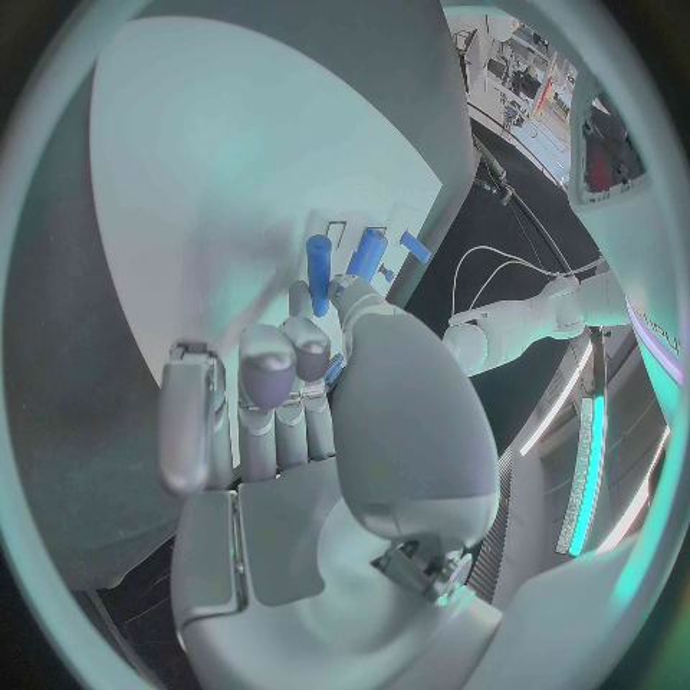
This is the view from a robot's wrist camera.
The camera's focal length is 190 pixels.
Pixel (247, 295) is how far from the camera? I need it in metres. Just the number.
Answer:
0.112
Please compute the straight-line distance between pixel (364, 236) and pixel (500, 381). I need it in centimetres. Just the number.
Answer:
115.5
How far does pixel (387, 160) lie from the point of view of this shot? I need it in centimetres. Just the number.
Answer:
13.0
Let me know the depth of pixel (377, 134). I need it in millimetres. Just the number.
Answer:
104
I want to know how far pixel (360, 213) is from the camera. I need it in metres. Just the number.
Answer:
0.149
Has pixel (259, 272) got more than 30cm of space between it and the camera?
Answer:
no
